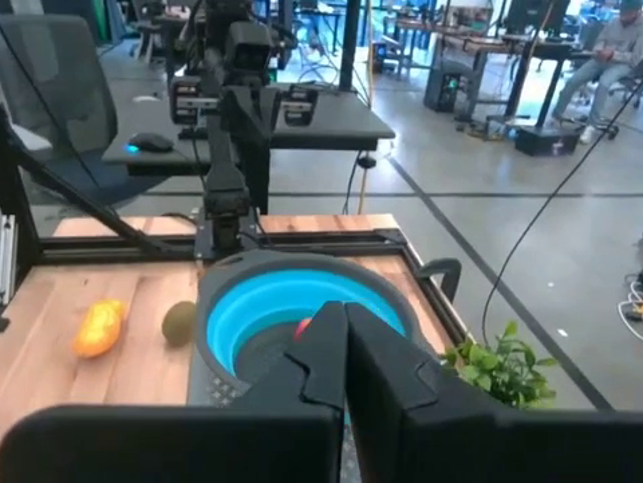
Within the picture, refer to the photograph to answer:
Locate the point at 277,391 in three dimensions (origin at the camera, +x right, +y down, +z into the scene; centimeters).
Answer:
(-0.6, 2.2, 6.2)

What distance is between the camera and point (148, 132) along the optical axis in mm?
1245

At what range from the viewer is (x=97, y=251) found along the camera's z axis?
2.670 ft

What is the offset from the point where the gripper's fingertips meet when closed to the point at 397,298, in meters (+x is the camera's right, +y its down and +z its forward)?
(0.067, 0.037, 0.320)

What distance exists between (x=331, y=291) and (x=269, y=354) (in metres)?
0.09

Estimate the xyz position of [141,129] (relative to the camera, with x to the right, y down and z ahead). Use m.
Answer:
(-0.535, -0.332, 1.266)

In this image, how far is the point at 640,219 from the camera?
3.23 meters

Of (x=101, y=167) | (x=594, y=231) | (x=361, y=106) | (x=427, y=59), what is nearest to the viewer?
(x=361, y=106)

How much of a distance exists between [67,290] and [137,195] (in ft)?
3.88

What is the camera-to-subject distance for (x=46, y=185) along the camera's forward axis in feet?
2.34

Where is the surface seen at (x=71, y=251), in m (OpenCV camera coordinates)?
(-0.477, 0.019, 0.808)

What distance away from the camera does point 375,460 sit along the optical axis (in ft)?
0.24

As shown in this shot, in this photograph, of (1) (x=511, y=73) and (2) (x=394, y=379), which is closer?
(2) (x=394, y=379)

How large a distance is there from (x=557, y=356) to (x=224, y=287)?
6.449ft

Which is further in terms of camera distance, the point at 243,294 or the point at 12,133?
the point at 12,133

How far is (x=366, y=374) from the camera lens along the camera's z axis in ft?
0.26

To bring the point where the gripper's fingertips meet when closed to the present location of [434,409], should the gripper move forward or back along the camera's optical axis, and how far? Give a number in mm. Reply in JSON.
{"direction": "back", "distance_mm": 51}

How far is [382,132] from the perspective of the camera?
120.1 centimetres

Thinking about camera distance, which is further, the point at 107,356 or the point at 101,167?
the point at 101,167

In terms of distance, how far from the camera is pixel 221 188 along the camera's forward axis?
791mm

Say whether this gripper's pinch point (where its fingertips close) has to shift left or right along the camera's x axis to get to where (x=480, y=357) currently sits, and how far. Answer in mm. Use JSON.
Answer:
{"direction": "right", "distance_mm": 168}

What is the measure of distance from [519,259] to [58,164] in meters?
2.50

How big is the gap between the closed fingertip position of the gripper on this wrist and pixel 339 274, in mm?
362

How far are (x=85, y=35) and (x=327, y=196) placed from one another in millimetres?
1770

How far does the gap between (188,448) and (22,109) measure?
213.2 centimetres

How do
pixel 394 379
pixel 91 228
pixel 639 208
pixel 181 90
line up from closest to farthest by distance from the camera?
pixel 394 379 → pixel 181 90 → pixel 91 228 → pixel 639 208

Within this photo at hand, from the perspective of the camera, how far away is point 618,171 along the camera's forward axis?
13.466 ft
